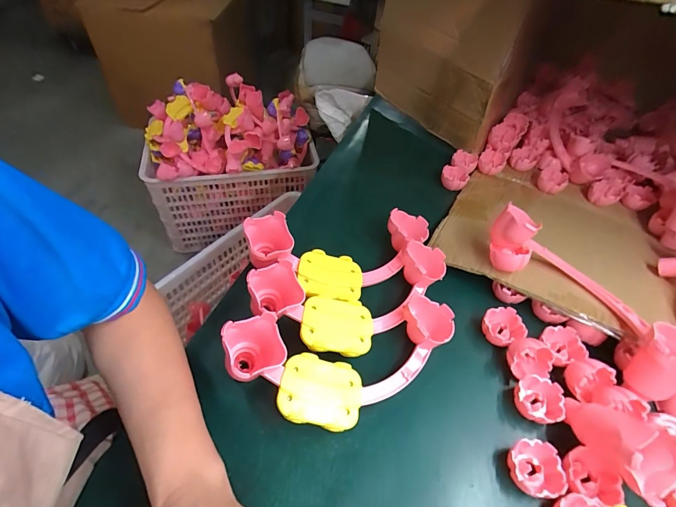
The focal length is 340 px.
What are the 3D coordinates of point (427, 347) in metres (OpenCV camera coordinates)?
(0.108, 0.113, 0.413)

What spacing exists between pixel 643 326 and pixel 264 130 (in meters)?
1.152

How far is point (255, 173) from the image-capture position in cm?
121.8

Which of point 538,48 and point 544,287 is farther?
point 538,48

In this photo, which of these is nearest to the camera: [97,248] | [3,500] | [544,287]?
[3,500]

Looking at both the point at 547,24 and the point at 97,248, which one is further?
the point at 547,24

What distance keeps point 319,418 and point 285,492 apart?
0.247ft

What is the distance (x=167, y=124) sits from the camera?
1.138 meters

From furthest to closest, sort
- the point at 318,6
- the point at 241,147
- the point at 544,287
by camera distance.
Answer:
the point at 318,6
the point at 241,147
the point at 544,287

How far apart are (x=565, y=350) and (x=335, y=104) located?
706 mm

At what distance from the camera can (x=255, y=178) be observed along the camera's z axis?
1.223 m

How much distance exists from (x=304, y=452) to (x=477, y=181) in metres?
0.545

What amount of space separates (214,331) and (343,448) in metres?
0.203

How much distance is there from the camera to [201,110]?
1.179 m

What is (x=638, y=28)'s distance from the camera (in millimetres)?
693

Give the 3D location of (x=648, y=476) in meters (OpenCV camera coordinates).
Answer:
(0.283, 0.203, 0.311)

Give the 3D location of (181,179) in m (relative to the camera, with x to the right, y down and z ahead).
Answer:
(-0.524, -0.248, 1.147)

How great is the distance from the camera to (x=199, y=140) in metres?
1.224

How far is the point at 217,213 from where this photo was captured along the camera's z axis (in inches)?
51.81

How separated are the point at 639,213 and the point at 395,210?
1.642 feet

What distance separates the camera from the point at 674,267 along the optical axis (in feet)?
1.574

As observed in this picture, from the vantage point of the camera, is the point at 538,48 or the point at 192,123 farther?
the point at 192,123

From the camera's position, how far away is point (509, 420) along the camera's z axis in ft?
1.280
